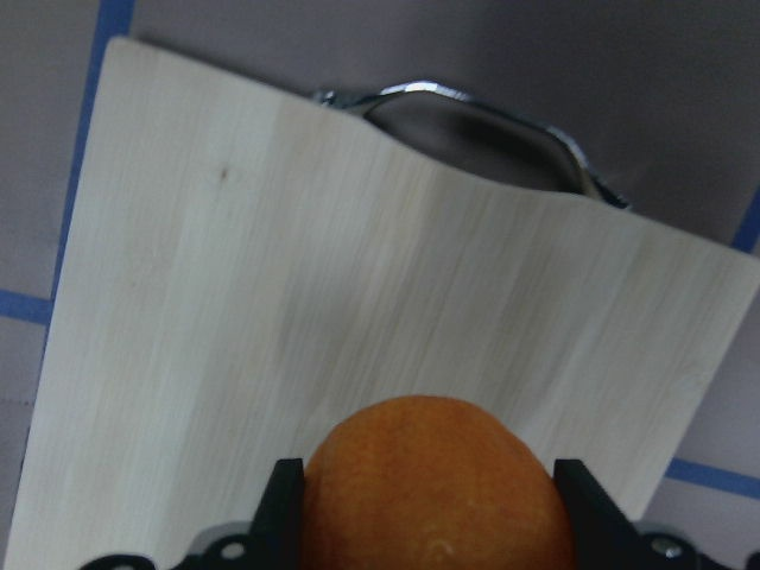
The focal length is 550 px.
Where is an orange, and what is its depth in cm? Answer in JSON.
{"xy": [420, 483], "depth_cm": 12.0}
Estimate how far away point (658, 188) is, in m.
0.204
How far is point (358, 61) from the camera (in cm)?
18.3
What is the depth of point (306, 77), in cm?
18.3
